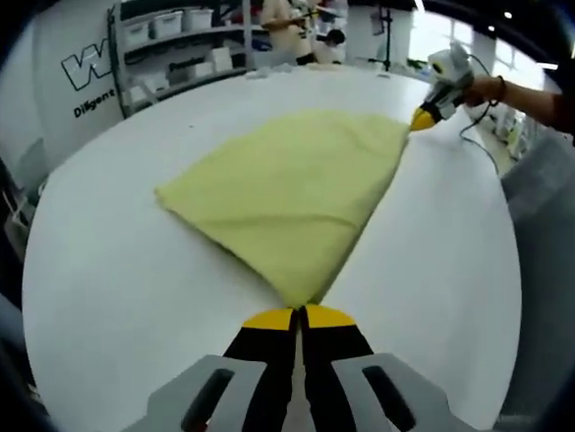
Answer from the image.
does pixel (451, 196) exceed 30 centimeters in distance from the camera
nope

